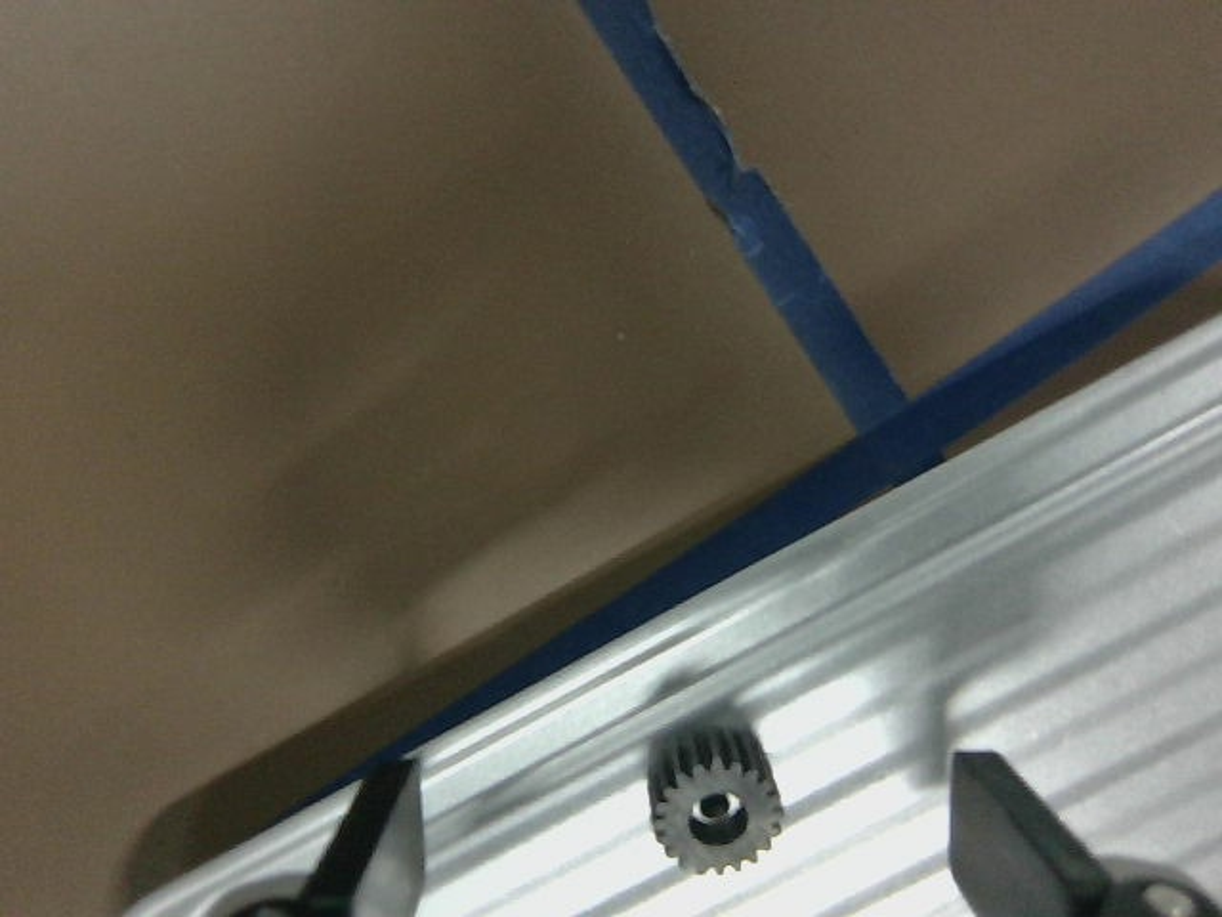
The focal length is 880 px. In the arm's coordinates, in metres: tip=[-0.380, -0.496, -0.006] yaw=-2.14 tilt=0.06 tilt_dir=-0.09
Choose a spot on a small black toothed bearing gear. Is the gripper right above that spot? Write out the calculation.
Small black toothed bearing gear: at (715, 797)
Where the gripper would land: (682, 784)
Error right in the image ≈ 0.005 m
Error up in the image ≈ 0.003 m
Image right, in the arm's axes = (cos(yaw), sin(yaw)) = (cos(-2.14), sin(-2.14)) = (-0.539, -0.842)
Image up, in the arm's axes = (-sin(yaw), cos(yaw)) = (0.842, -0.539)
Move = error right · image right + error up · image up = 0.005 · (-0.539, -0.842) + 0.003 · (0.842, -0.539) = (0.000, -0.006) m
Goal = tip + move = (-0.380, -0.496) + (0.000, -0.006) = (-0.380, -0.502) m
Distance to move = √(0.000² + (-0.006)²) = 0.006 m
Lined up (within 0.02 m)? 0.006 < 0.02, so yes
